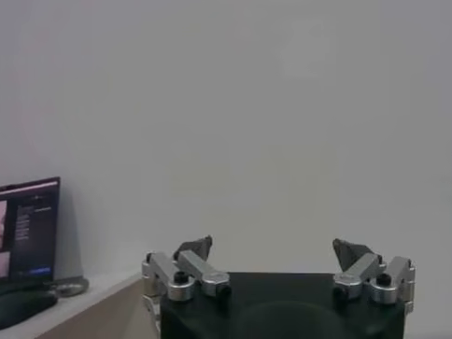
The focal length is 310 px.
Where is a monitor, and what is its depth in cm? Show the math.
Pixel: (7, 229)
Edge pixels: (10, 185), (10, 280)
Size in the image = 280 - 185 = 95 px
True size ~ 23.5 cm
Distance = focal length * true size / size in the image = 310 * 23.5 / 95 = 76.7 cm
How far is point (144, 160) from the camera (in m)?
0.723
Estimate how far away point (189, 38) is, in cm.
70.6
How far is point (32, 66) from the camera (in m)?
0.793
